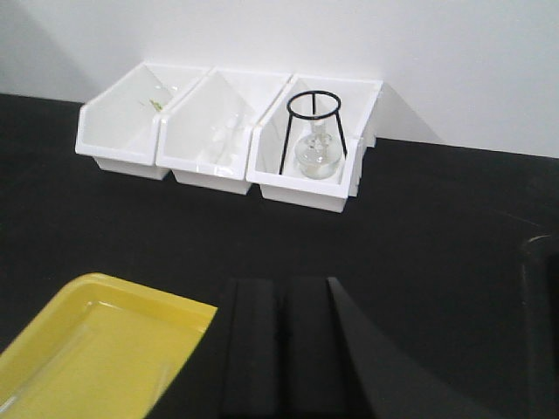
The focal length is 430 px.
range to point column 439, row 342: 48.3 cm
depth of point column 520, row 264: 55.3 cm
point column 106, row 166 distance from viewpoint: 77.7 cm
depth at point column 91, row 376: 48.7 cm
nearer item, point column 229, row 97 vs point column 255, row 177: point column 255, row 177
point column 281, row 387 depth value: 7.5 cm
d(point column 520, row 264, point column 91, row 376): 53.3 cm
